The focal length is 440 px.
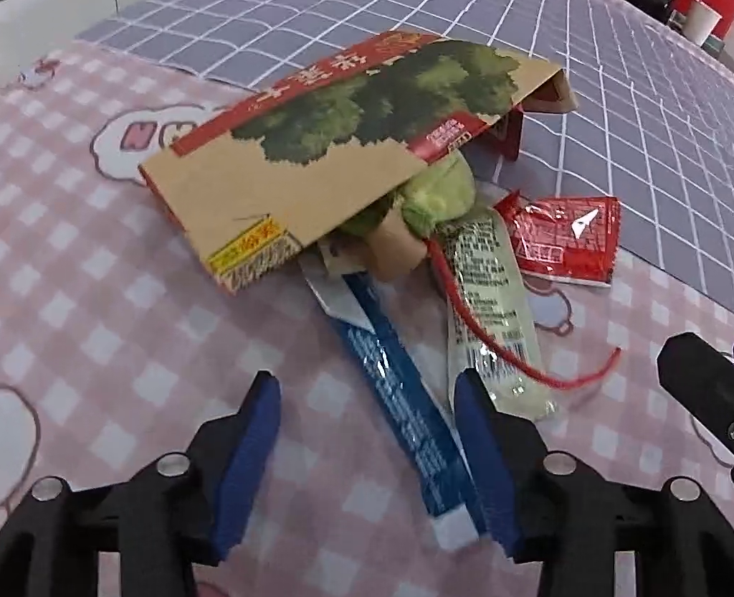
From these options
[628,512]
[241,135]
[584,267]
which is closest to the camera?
[628,512]

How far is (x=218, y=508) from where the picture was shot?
0.070 m

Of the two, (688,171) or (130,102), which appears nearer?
(130,102)

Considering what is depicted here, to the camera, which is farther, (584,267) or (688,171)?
(688,171)

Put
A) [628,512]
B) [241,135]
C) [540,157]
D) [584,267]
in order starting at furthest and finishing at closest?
1. [540,157]
2. [584,267]
3. [241,135]
4. [628,512]

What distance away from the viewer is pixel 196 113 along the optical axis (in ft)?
0.621

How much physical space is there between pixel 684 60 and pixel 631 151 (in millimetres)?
422

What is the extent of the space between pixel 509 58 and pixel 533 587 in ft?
0.636

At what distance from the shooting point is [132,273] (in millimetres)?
140

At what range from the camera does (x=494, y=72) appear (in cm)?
15.3

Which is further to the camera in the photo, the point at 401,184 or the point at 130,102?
the point at 130,102

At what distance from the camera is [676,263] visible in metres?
0.194

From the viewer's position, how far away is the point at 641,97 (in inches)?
12.07

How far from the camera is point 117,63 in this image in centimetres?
20.4

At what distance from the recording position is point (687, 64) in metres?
0.438

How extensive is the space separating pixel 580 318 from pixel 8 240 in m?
0.234

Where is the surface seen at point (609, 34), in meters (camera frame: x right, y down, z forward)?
(0.292, -0.309, 0.401)

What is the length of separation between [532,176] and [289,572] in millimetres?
199

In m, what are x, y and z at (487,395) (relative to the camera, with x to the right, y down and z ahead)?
(0.029, 0.024, 0.105)

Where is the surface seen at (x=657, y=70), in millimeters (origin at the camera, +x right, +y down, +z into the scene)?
(331, -251, 372)

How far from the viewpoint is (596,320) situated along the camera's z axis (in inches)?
6.44

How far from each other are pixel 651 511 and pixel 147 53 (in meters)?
0.306

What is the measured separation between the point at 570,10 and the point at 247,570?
0.600m
